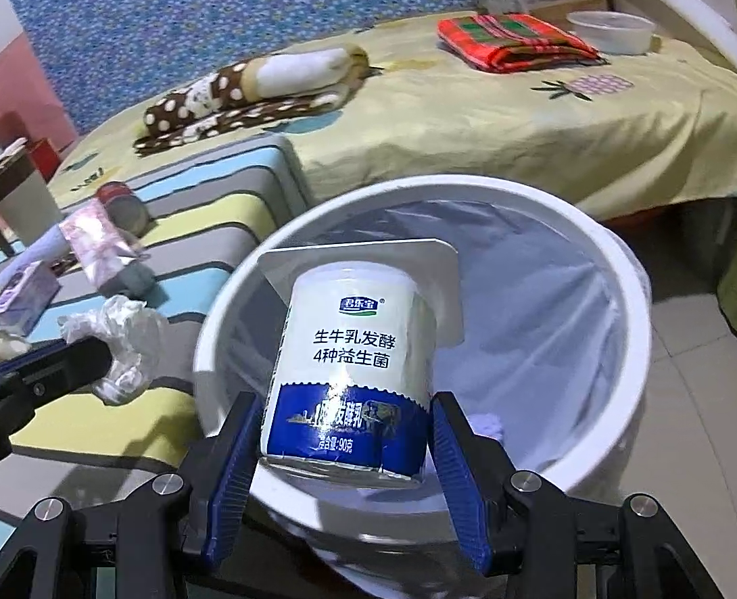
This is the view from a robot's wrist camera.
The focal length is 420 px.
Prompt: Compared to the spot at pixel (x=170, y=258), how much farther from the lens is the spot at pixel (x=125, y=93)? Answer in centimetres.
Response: 96.2

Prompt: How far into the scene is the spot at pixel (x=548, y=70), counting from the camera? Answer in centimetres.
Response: 64.2

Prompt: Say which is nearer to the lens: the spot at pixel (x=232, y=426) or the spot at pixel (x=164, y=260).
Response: spot at pixel (x=232, y=426)

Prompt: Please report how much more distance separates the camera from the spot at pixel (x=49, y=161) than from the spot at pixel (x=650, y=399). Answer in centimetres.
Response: 58.5

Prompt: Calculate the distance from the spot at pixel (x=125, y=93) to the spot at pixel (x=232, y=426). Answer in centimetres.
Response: 170.1

